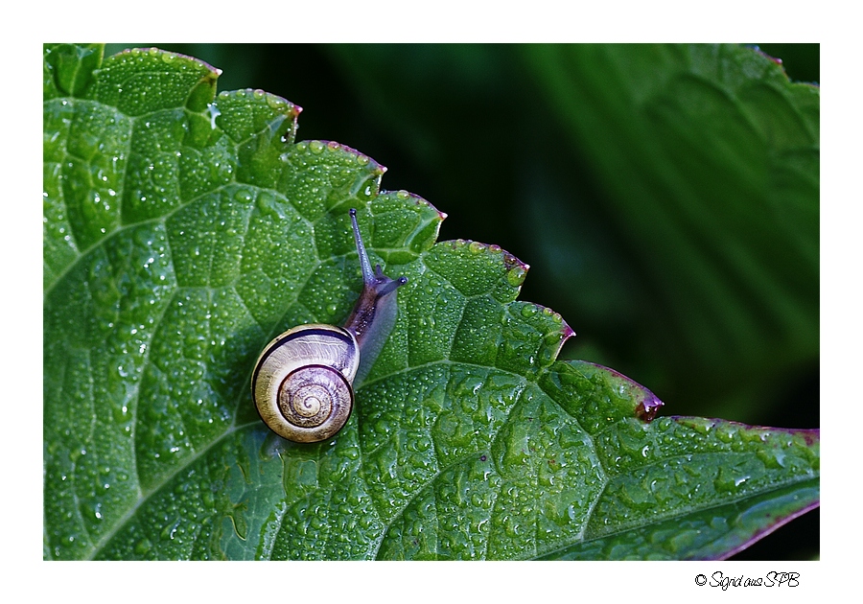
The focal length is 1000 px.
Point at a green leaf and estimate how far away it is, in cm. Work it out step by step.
Position in the image: (429, 407)
Edges: (49, 235), (751, 540)
Apparent size = sqrt((751 - 49)**2 + (540 - 235)**2) = 765 px
Actual size ~ 10.0 cm
Depth = focal length * actual size / apparent size = 1000 * 10.0 / 765 = 13.1 cm
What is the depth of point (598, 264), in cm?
18.0
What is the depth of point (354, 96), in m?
0.166
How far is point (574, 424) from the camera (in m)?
0.126
